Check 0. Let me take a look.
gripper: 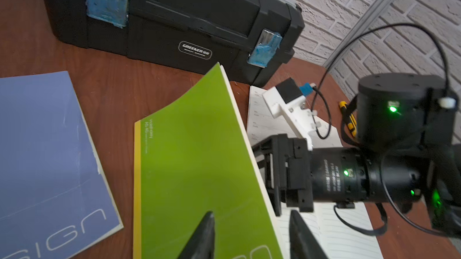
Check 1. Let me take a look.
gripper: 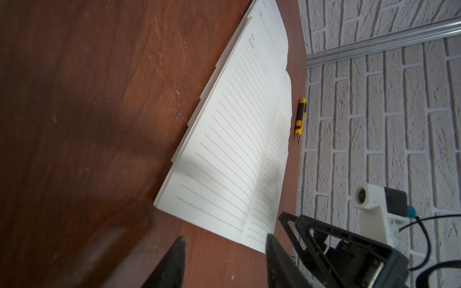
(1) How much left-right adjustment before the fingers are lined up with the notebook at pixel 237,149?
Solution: Right by 10 mm.
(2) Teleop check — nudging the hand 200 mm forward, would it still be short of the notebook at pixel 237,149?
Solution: No.
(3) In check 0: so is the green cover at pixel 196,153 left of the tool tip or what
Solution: Yes.
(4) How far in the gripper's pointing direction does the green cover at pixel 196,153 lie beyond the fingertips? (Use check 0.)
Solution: 86 mm.
